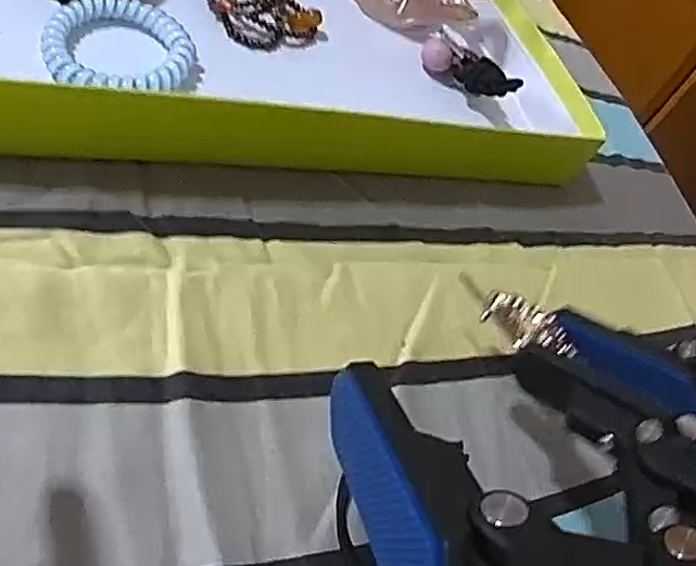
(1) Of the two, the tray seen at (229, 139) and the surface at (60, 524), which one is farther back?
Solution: The tray seen at (229, 139)
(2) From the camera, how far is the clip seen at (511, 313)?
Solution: Approx. 209 mm
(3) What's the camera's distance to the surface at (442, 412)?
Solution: Approx. 206 mm
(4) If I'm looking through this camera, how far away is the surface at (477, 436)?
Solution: Approx. 208 mm
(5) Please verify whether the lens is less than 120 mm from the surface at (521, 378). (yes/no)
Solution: No
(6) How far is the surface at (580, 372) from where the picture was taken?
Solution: Approx. 184 mm
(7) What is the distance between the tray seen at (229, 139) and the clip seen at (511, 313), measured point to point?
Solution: Approx. 104 mm
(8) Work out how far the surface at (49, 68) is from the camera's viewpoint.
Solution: Approx. 194 mm
